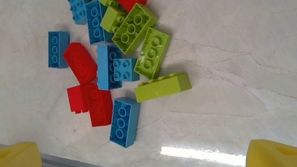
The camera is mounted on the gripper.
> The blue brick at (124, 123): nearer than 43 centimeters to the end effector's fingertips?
yep
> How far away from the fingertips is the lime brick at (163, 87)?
7.9 inches
